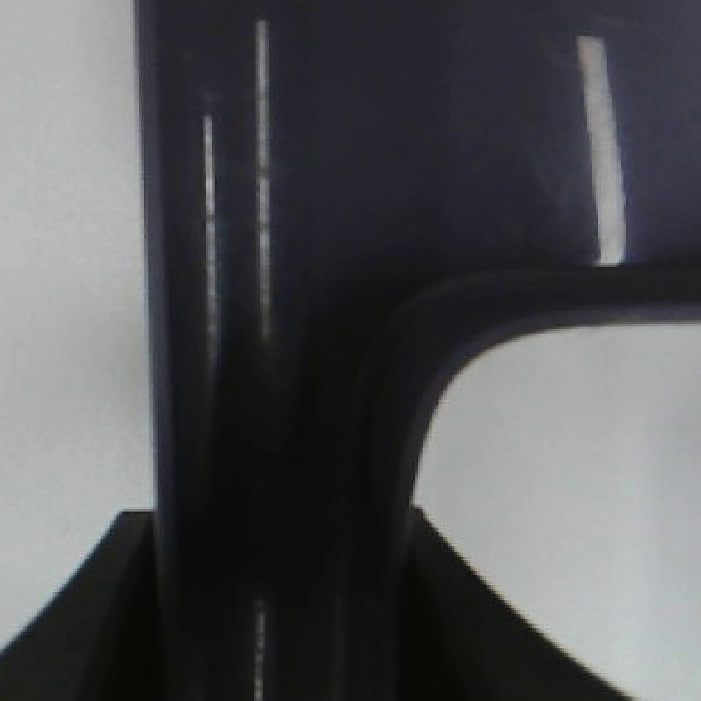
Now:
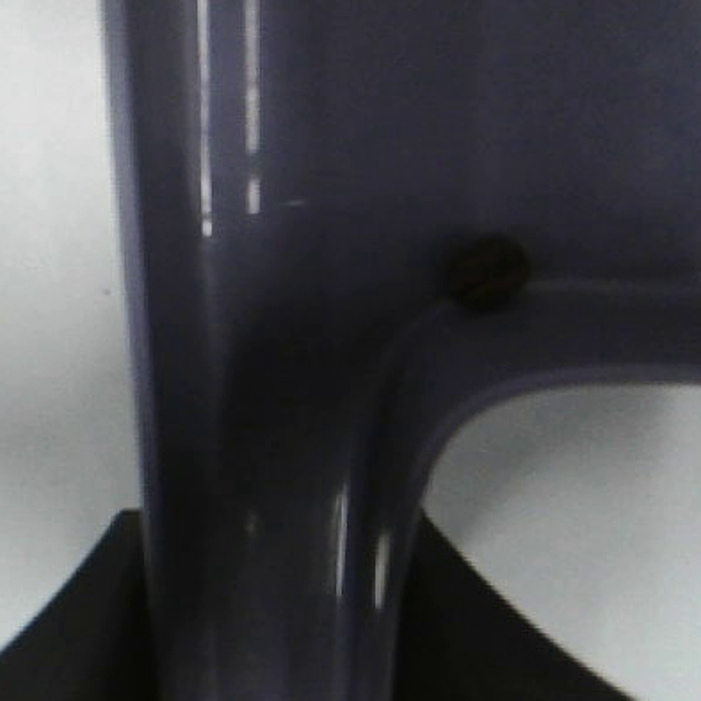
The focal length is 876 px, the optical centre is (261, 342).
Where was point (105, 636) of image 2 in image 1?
on the gripper
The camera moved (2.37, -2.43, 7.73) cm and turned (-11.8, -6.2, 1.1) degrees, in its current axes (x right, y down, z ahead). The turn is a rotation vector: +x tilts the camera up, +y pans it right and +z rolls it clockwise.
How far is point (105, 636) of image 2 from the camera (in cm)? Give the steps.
Same point in image 1: it moves with the camera, so can't triangulate
Depth by eye ≈ 8.5 cm
